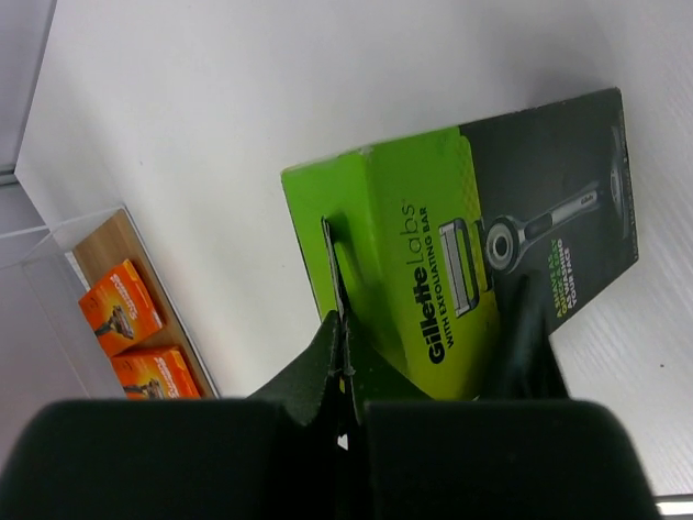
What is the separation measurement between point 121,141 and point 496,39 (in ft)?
1.46

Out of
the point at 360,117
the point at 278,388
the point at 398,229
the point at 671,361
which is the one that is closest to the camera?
the point at 278,388

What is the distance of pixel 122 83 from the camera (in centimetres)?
47.7

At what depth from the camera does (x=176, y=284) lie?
548 mm

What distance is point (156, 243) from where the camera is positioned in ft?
1.78

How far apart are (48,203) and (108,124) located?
0.26m

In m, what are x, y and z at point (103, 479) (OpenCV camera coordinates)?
(-0.017, 0.016, 0.030)

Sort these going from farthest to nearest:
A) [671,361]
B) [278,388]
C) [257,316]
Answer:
[257,316]
[671,361]
[278,388]

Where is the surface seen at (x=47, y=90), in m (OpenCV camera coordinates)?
(-0.404, -0.229, 0.574)

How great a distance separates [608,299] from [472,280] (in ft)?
0.57

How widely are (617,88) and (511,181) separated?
0.12 metres

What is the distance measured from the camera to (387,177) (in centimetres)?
12.8

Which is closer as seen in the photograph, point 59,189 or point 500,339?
point 500,339

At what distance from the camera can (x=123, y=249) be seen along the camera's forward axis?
57.2cm

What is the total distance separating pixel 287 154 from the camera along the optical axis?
0.38 m

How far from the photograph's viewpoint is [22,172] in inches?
27.65

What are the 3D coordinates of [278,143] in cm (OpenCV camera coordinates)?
(-6.0, -10.3, 38.1)

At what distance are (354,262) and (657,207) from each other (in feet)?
0.68

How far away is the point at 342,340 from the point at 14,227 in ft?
2.69

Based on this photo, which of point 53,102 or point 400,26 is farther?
point 53,102

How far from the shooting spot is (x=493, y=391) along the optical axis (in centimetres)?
14.1

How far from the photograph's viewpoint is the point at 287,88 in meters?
0.36

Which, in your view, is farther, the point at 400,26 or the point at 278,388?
the point at 400,26
